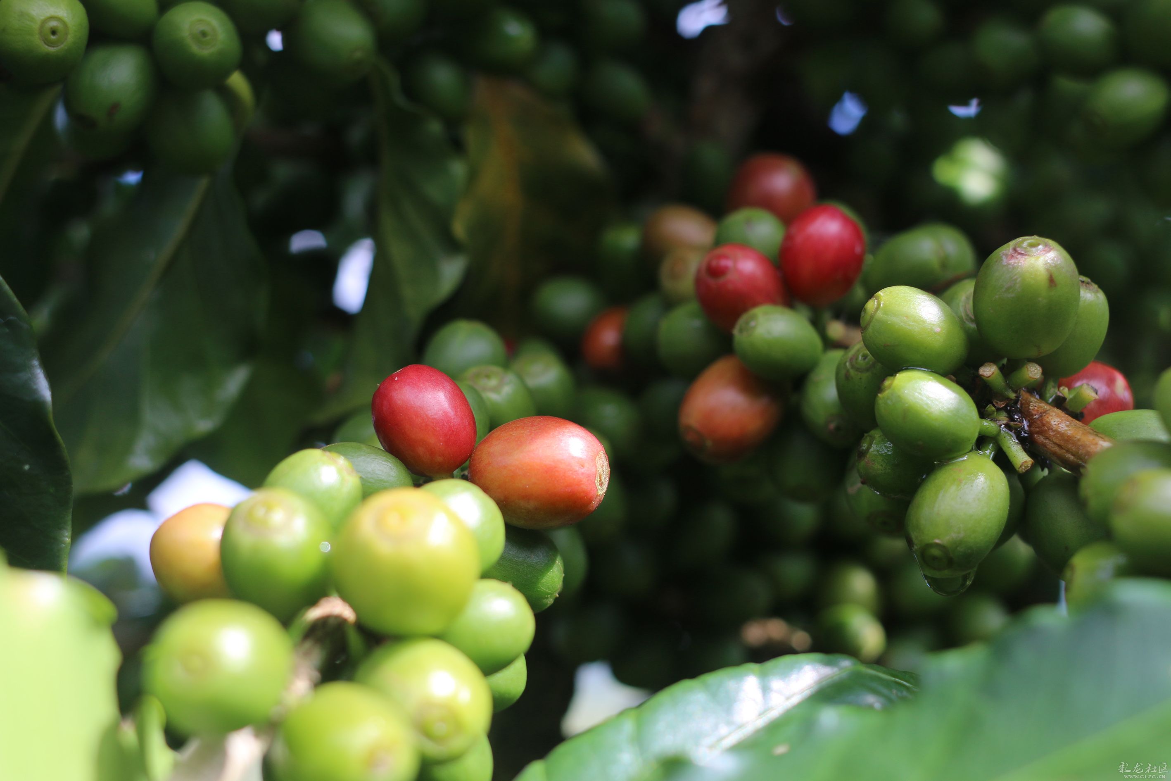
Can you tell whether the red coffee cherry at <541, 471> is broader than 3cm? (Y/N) N
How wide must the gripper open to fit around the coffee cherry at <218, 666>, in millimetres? About 13mm
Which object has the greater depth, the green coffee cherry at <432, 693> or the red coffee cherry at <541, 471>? The red coffee cherry
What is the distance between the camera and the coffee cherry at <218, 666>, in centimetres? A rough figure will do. About 10cm
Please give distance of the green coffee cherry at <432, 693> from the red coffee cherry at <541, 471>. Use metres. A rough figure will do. About 0.03m
